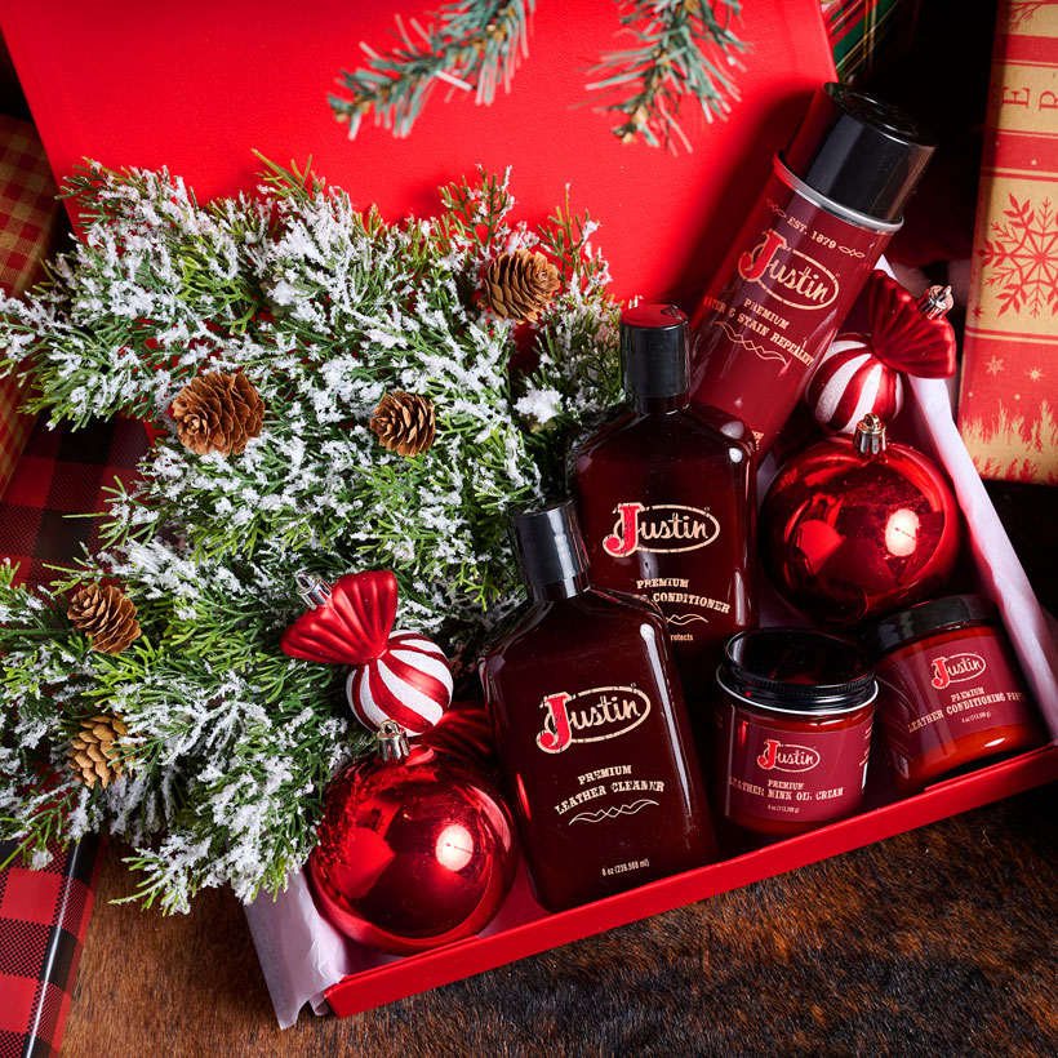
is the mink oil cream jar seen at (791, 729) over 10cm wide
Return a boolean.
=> false
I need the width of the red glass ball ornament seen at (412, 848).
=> about 8.0cm
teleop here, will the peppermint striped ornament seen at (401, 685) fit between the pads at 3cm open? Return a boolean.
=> false
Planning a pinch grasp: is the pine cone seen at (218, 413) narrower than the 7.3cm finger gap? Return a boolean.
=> true
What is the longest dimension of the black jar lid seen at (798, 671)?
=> about 6.1cm
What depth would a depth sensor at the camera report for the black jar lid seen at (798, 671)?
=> about 55.9cm
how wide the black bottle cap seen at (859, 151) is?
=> about 5.1cm
